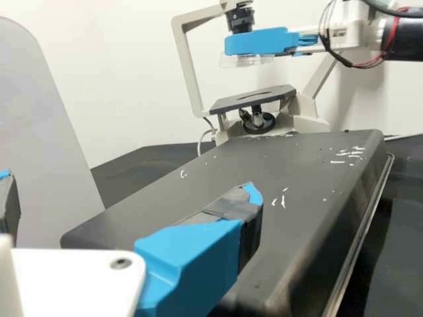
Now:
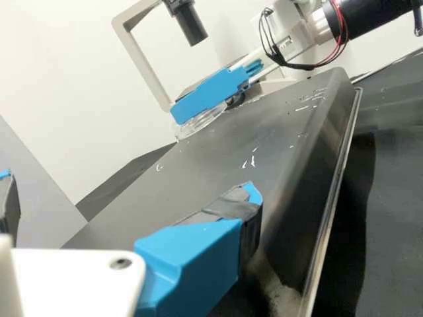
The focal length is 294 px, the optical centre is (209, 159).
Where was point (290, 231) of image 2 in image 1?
[311, 284]
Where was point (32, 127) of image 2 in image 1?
[62, 90]
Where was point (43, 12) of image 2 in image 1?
out of view
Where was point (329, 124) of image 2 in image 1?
[361, 186]
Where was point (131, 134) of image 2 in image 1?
[151, 123]
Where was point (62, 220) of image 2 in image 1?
[82, 197]
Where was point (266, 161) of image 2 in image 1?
[297, 206]
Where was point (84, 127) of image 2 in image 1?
[109, 103]
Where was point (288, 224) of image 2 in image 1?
[311, 277]
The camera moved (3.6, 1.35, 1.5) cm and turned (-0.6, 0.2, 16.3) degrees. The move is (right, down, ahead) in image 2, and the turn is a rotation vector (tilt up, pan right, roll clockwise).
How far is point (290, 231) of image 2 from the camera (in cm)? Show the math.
In image 1: (311, 284)
Lens distortion: small
Without the rotation = (311, 284) rotated by (0.6, -0.2, -16.3) degrees = (340, 247)
Disparity in x = 340 - 290 = 50 px
Pixels from centre = 340 - 209 = 131 px
Depth = (focal length * move right - pixels from centre * move ahead) / disparity = (294 * 3.6 - 131 * 1.5) / 50 = (1058.4 - 196.5) / 50 = 861.9 / 50 = 17.2 cm
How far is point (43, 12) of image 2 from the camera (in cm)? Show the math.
In image 1: out of view, so can't triangulate
Estimated depth ~ 100.7 cm
